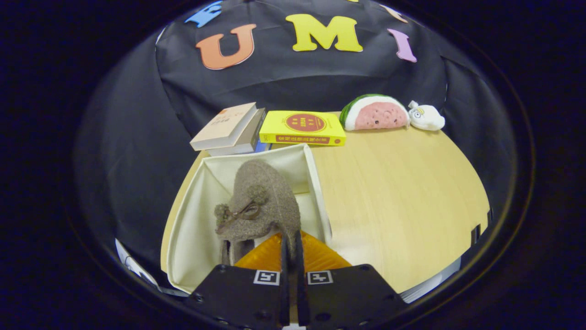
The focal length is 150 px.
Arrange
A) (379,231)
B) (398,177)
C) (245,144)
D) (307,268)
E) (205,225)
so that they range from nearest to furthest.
(307,268) < (205,225) < (379,231) < (398,177) < (245,144)

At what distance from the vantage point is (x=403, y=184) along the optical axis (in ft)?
1.009

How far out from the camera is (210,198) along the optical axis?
8.86 inches

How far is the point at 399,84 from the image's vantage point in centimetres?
56.6

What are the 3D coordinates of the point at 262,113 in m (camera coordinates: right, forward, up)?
(-0.141, 0.542, 0.244)

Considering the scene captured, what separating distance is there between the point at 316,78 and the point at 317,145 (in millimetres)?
452

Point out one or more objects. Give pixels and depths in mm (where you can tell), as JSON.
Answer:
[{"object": "small white plush", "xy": [426, 117]}, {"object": "open storage box", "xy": [192, 220], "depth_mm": 166}, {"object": "yellow book", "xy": [302, 128], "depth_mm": 445}, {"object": "pale wooden table", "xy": [403, 192], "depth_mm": 290}, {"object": "brown fuzzy shoe", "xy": [261, 201]}, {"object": "watermelon-slice plush", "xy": [375, 112], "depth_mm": 433}]

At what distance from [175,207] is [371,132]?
753mm

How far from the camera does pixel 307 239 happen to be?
0.121 m

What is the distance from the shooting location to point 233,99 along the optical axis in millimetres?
661

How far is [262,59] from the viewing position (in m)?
0.513

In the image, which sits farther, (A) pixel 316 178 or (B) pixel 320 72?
(B) pixel 320 72

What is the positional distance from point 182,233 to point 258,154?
18.3 centimetres

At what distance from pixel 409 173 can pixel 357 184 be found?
0.578 feet

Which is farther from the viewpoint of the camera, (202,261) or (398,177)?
(398,177)

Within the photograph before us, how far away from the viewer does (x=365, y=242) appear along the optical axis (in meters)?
0.222

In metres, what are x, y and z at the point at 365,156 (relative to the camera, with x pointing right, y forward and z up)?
(0.202, 0.405, 0.035)

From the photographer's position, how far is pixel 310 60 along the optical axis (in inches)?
20.78
